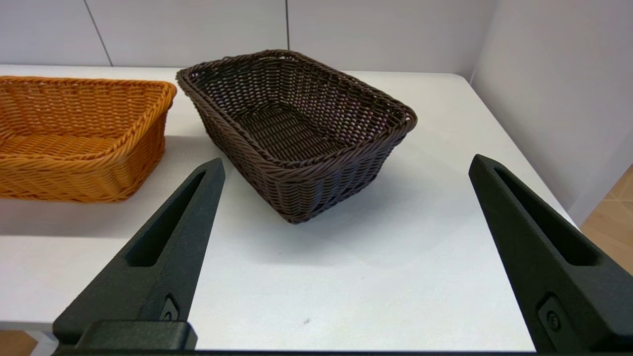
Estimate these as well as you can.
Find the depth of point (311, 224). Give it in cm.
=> Somewhere near 34.3 centimetres.
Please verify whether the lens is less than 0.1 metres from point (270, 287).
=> Nope
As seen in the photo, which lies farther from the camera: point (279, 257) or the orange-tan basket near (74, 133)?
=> I'd go with the orange-tan basket near (74, 133).
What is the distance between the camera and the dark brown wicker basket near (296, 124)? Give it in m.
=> Approximately 0.480 metres.
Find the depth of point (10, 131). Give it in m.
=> The camera is 0.451 metres from point (10, 131).
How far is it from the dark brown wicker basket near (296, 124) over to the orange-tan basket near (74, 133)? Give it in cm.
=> Around 32.0 centimetres.
